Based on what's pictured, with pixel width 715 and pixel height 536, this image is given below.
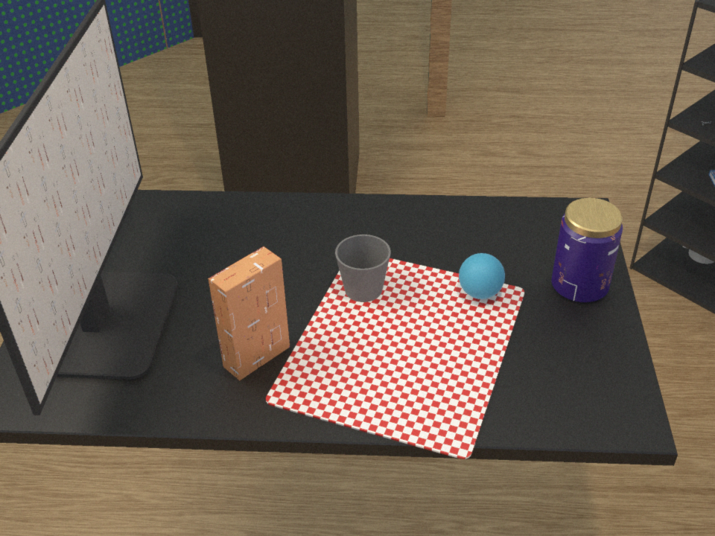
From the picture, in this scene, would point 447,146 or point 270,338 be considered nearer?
point 270,338

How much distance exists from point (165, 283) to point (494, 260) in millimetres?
510

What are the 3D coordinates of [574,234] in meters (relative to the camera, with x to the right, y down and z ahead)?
(0.314, -0.049, 1.271)

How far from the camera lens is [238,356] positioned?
1.205m

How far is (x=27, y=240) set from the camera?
1.022 metres

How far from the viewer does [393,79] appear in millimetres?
3596

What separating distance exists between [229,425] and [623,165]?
2.295 metres

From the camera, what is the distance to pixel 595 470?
2.126m

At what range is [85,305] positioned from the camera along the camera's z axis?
1.212m

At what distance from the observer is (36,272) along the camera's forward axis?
1049 mm

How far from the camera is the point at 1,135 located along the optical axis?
332.4cm

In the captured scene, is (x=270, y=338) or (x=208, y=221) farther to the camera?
(x=208, y=221)

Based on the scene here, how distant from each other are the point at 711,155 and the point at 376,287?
1583mm

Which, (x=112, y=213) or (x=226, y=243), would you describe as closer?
(x=112, y=213)

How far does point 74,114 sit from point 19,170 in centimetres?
18.1

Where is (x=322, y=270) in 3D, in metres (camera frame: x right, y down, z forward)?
(-0.057, 0.004, 1.409)

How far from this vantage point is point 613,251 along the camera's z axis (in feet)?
4.209
